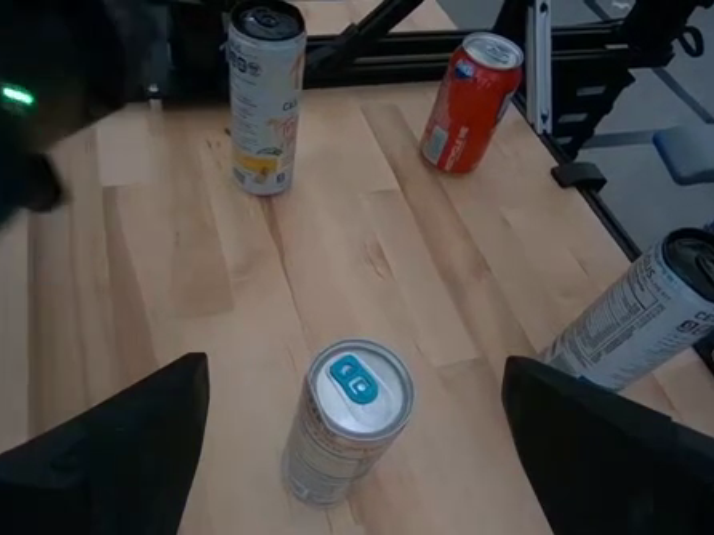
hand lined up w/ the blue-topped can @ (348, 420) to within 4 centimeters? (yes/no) no
